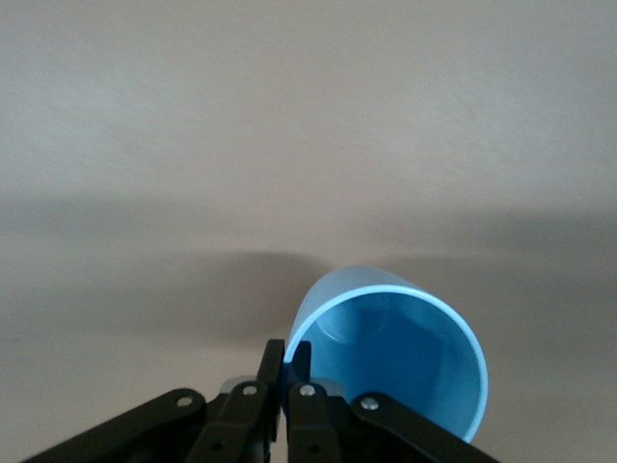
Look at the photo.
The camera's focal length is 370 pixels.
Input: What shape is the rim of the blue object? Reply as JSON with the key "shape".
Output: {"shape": "round"}
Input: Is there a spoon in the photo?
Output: No, there is no spoon in view.
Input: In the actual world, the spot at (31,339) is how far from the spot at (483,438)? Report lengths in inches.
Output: 15.3
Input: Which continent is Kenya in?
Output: Africa
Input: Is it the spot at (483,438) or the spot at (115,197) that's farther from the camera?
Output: spot at (483,438)
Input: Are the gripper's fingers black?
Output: Yes, they're black.
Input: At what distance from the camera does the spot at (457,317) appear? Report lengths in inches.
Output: 5.3
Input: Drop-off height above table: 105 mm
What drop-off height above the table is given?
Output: 105 mm
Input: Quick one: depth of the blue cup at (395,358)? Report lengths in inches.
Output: 8.4
